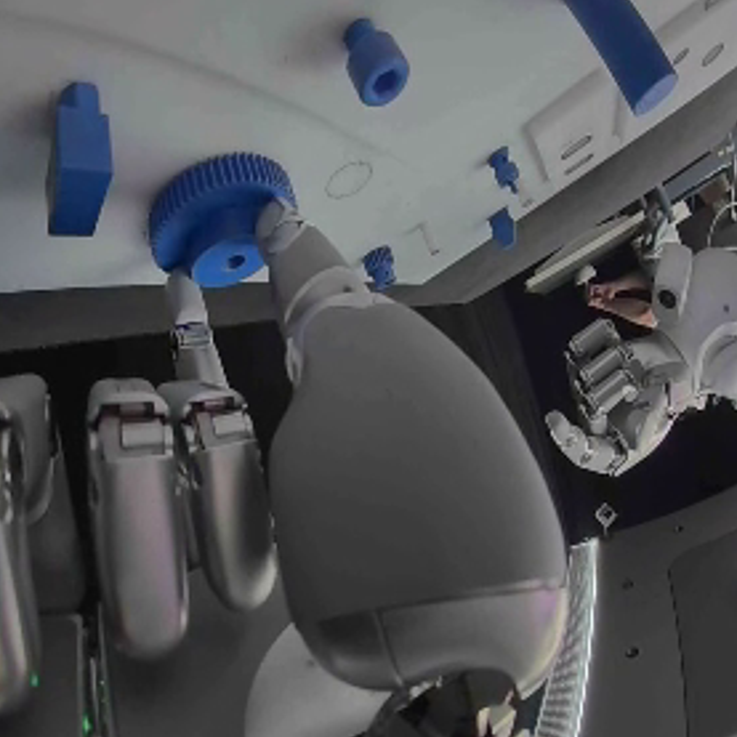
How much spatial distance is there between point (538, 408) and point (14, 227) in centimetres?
307.2

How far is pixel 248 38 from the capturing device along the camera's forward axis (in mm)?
60

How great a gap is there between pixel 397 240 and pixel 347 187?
0.10 meters

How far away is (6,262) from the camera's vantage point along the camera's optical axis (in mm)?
82

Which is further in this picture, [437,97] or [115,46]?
[437,97]

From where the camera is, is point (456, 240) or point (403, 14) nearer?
point (403, 14)

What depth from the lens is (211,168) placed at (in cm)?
10.2

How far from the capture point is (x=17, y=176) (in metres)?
0.06

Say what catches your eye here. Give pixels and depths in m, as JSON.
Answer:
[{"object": "block", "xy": [78, 152], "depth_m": 0.051}]

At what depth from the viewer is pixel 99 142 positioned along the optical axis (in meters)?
0.06

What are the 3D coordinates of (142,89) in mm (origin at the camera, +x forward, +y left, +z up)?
(66, 54, 58)

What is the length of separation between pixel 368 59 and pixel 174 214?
0.07 meters

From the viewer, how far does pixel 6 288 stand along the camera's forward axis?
0.300 feet

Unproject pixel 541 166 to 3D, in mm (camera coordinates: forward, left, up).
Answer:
(237, -132, 114)

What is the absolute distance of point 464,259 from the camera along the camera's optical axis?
41.6cm

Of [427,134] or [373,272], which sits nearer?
[427,134]

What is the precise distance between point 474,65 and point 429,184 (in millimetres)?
90

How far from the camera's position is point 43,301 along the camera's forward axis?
11.9cm
